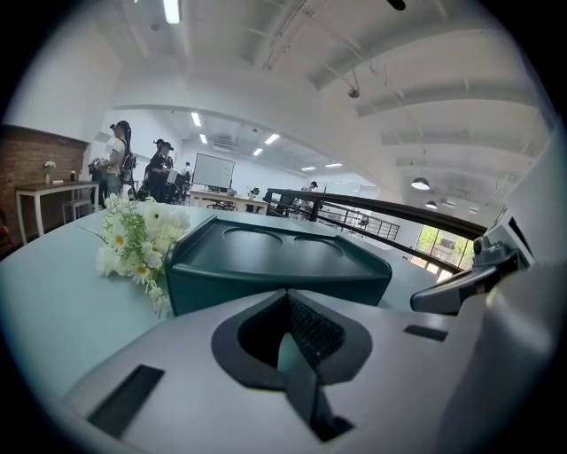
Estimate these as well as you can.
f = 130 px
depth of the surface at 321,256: 6.5 inches
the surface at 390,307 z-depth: 6.8 inches
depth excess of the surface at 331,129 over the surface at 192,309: 98.9 inches
